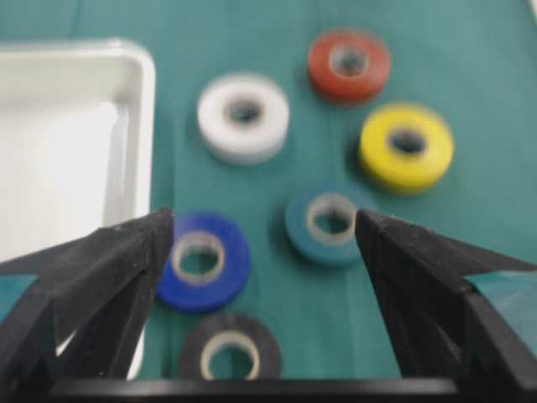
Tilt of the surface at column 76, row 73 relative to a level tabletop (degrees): 87
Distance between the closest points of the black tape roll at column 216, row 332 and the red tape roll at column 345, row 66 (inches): 8.5
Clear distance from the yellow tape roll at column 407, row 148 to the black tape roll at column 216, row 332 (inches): 6.0
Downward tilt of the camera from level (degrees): 60
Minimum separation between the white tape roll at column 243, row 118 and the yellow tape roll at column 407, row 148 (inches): 2.3
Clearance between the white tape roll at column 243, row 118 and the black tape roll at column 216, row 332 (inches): 5.3
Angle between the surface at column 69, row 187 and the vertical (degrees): 89
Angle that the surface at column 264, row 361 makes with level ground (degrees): 4
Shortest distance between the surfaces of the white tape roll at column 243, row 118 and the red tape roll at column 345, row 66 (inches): 1.3
